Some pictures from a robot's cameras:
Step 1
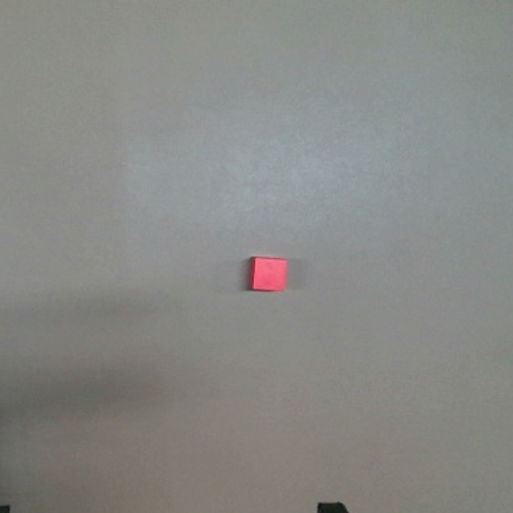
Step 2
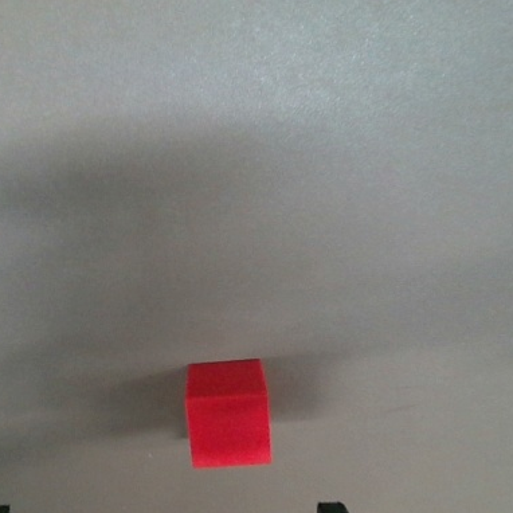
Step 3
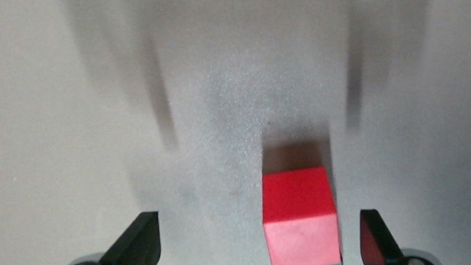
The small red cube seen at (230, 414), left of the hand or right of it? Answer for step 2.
right
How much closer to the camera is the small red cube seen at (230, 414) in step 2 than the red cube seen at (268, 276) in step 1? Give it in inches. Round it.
14
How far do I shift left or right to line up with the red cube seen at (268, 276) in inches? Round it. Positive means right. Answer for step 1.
4
